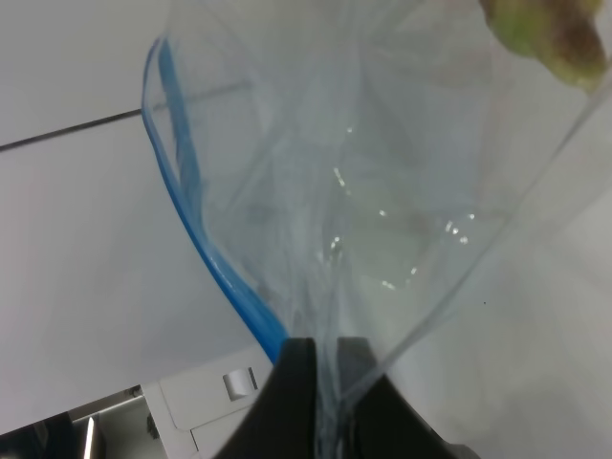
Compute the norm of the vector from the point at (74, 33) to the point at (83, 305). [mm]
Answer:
297 mm
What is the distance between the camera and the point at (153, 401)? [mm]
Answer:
815 mm
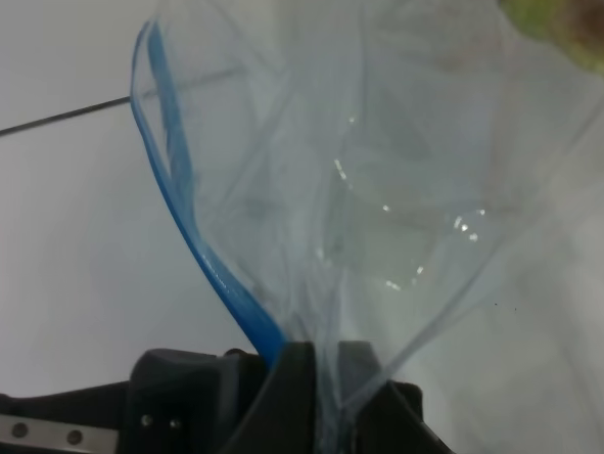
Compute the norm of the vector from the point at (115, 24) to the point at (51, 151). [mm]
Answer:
141 mm
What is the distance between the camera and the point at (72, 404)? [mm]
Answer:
104 mm
